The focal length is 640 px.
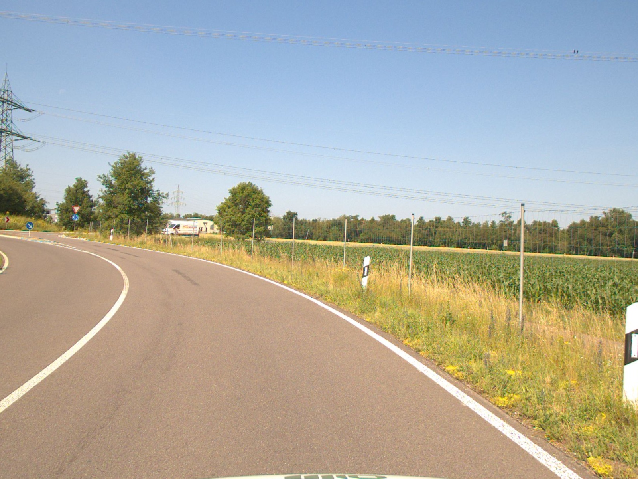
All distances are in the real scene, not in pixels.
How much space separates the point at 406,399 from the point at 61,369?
4.05 meters

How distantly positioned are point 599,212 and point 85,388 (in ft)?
18.9

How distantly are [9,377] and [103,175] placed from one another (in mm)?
64527

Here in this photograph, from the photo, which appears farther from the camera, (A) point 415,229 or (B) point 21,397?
(A) point 415,229

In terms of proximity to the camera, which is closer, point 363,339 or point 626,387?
point 626,387

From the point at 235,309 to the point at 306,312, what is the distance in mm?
1597

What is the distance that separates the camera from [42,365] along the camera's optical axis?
763cm

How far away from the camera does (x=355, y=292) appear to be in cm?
1489

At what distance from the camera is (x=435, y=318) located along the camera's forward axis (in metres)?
10.1

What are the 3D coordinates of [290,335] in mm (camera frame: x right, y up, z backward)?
(-448, -1425, -10064)

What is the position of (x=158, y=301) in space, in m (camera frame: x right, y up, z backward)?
(-3.66, -1.34, -14.62)

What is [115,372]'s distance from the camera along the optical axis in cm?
729

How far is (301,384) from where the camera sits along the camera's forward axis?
22.5 ft

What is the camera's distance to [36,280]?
789 inches

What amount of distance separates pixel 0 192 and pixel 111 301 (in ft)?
218

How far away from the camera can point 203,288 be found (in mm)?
17609

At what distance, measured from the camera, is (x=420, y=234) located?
538 inches

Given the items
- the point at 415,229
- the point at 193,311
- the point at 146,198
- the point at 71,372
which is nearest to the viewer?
the point at 71,372

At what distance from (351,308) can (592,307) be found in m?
7.87

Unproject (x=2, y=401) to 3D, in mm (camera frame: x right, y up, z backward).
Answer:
(-2982, -1459, -6001)

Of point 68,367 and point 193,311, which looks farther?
point 193,311

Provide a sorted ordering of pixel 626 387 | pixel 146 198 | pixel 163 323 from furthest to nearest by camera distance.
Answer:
pixel 146 198, pixel 163 323, pixel 626 387

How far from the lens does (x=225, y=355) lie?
8.25 metres
